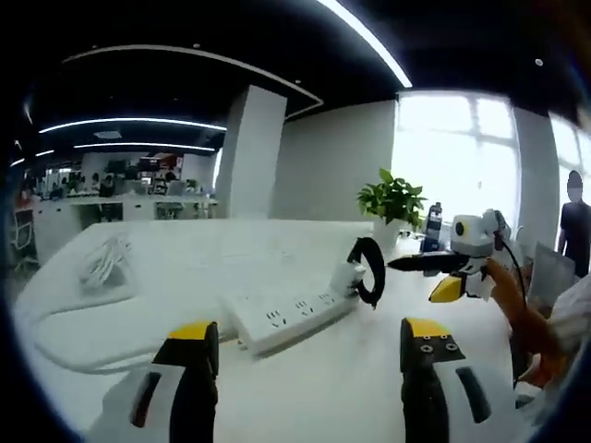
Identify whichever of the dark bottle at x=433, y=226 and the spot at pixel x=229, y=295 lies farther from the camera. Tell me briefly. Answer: I'd go with the dark bottle at x=433, y=226.
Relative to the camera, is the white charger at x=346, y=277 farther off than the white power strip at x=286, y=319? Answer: Yes.
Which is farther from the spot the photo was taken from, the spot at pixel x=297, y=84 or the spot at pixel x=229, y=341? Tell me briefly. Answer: The spot at pixel x=297, y=84 is deeper.
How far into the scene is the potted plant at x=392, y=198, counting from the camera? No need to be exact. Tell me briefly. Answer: Looks like 34 inches.
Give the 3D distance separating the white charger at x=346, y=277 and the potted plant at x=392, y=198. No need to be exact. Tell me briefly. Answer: Approximately 29 inches.
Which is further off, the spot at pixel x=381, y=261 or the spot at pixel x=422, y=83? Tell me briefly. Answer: The spot at pixel x=422, y=83.
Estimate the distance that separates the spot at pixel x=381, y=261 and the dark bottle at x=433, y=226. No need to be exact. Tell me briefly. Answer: The distance is about 28 inches.
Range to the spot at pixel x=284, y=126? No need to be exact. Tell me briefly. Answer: 140 inches.
